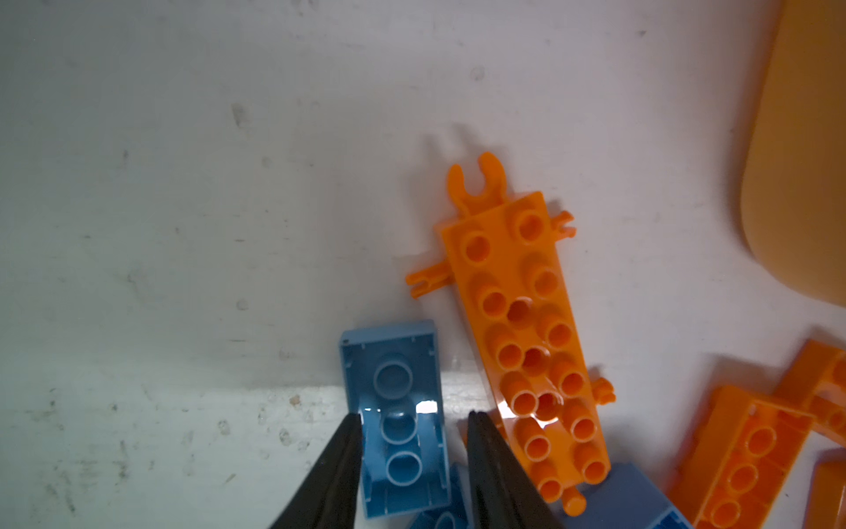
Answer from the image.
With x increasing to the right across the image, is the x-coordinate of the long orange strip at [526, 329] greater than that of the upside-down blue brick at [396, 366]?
yes

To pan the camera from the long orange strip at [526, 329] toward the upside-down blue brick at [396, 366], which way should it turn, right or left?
left

